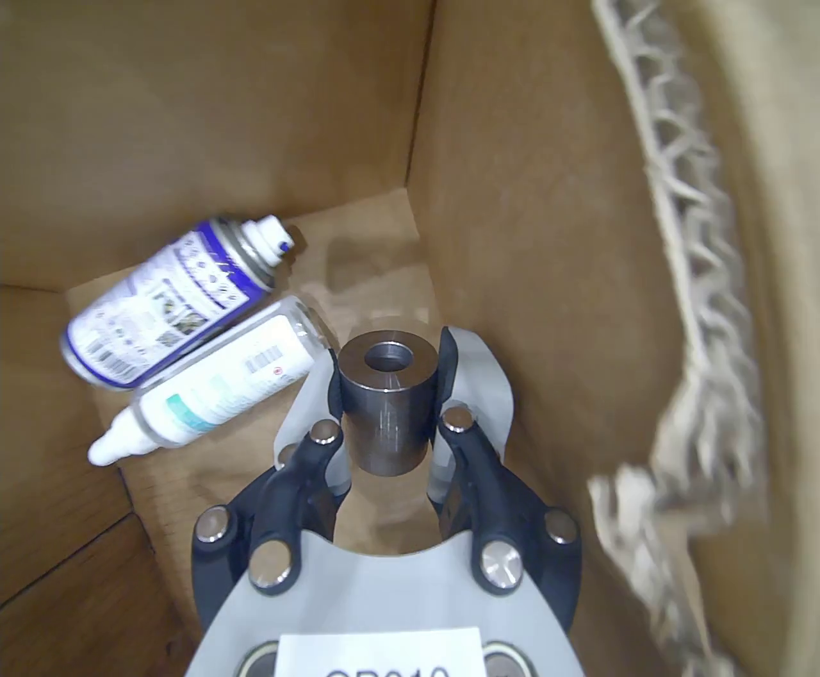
Input: Sweeping across the image from its left edge, which of the spray can seen at (209, 275) or the cylinder seen at (377, 424) would the gripper draw level with first? Return JSON.
Output: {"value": "the spray can"}
Input: To swap the places of the white label seen at (425, 652) and the spray can seen at (209, 275), which way in the image must the white label seen at (425, 652) move, left or right? Return JSON.
Output: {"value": "left"}
